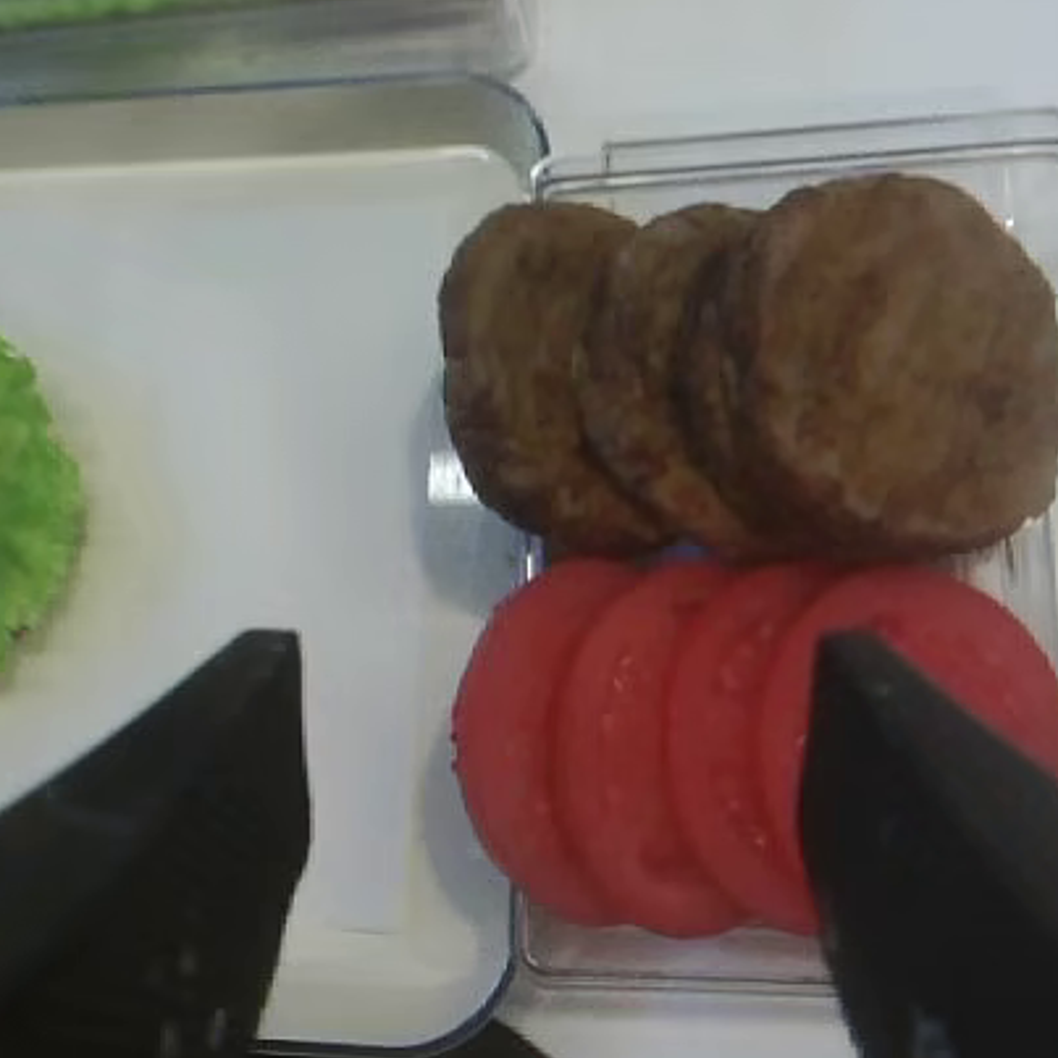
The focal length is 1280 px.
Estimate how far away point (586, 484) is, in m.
0.290
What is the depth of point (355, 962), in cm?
31.9
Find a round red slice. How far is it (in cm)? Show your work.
Location: (613, 707)
Edge pixels: (637, 585), (651, 931)
Apparent size = √((651 − 637)² + (931 − 585)²) = 346 px
Physical size ≈ 7.4 cm
Distance from the camera = focal length × physical size / apparent size = 1280 × 7.4 / 346 = 27.4 cm
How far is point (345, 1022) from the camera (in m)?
0.303
